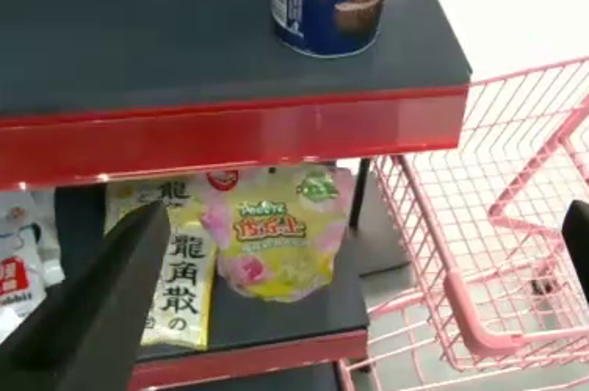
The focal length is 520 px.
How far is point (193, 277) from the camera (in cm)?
64.7
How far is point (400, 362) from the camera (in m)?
1.136
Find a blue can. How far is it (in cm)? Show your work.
Location: (329, 2)
Edge pixels: (270, 6), (383, 6)
Size in the image = 383 - 270 = 113 px
Real size: about 6.2 cm
Depth = focal length * real size / size in the image = 520 * 6.2 / 113 = 28.5 cm
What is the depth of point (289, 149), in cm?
29.7
